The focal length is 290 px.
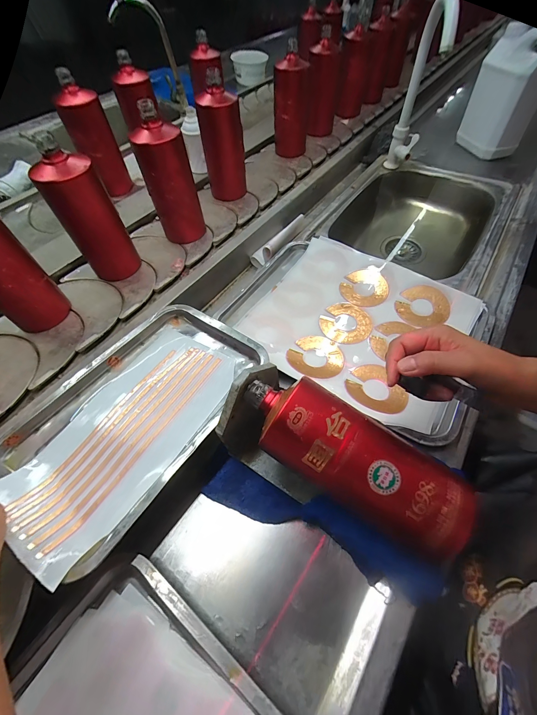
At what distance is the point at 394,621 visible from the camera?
27.2 cm

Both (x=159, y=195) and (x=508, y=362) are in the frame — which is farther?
(x=159, y=195)

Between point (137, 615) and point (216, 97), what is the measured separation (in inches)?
30.15

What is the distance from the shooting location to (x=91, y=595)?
0.296 metres

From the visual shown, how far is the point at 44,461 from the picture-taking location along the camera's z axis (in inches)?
13.29

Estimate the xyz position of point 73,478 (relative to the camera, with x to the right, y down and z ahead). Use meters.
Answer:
(-0.209, 0.130, 0.329)

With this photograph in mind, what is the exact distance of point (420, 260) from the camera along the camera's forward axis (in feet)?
2.186

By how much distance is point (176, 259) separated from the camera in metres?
0.558

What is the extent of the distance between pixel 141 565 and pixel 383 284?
515mm

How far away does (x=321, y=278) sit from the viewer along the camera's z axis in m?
0.541

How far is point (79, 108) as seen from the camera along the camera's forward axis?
57.1 cm

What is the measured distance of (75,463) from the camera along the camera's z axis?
340 mm

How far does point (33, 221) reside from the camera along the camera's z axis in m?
0.660

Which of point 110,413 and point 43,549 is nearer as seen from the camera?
point 43,549

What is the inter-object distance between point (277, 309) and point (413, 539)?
14.57 inches

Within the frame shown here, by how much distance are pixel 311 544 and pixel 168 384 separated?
24.9 cm

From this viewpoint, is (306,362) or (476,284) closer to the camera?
(306,362)

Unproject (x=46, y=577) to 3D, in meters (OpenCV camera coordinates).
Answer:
(-0.186, 0.185, 0.259)

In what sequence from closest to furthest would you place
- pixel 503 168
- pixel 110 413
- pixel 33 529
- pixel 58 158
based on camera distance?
pixel 33 529 < pixel 110 413 < pixel 58 158 < pixel 503 168

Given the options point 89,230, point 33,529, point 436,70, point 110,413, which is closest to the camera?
point 33,529

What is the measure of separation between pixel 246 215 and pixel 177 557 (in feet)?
1.935

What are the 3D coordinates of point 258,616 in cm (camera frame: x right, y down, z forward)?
(-0.8, 25.0, 29.1)

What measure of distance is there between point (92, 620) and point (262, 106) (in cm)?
130.0
